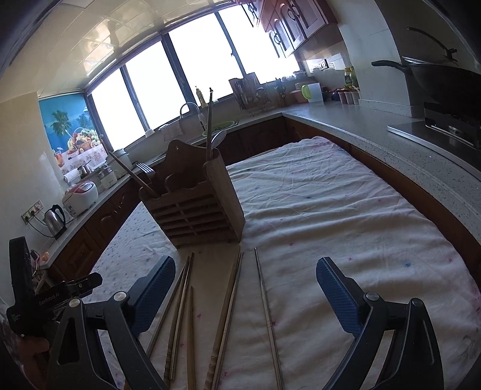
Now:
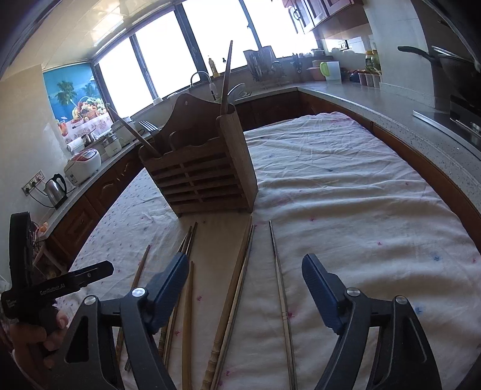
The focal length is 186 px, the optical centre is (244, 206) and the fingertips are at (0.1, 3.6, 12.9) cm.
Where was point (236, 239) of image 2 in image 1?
[228, 265]
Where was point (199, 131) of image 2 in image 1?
[190, 174]
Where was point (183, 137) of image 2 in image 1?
[176, 181]
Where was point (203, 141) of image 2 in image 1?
[193, 184]
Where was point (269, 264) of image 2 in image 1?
[255, 284]
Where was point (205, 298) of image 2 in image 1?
[204, 315]
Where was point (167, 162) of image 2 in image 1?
[164, 202]
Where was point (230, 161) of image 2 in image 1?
[218, 201]
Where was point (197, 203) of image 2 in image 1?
[192, 236]
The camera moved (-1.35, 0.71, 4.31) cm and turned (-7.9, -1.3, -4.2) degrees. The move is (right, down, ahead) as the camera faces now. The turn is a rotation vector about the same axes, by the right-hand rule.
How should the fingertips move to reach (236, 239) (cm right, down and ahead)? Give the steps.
In image 1: (228, 265)
Lens distortion: small
Corrected for the turn = (228, 265) rotated by (7.9, 1.3, 4.2) degrees = (229, 237)
Parallax in x = 229 − 236 = -7 px, too small to triangulate
Depth by eye ≈ 23.4 cm
Right of the camera ≈ -0.9 cm
Down from the camera ≈ 4.3 cm
Offset = (right, down, depth) − fingertips = (-0.9, 4.3, 23.4) − (0.1, 3.6, 12.9) = (-1.0, 0.7, 10.5) cm
Would closing now pinch that exact spot? no
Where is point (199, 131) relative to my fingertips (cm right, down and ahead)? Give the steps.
In image 1: (190, 174)
Lens distortion: too large to triangulate
Depth by eye ≈ 24.8 cm
Right of the camera ≈ -6.5 cm
Down from the camera ≈ -10.8 cm
Offset = (right, down, depth) − fingertips = (-6.5, -10.8, 24.8) − (0.1, 3.6, 12.9) = (-6.6, -14.4, 11.9) cm
Would closing now pinch that exact spot? no
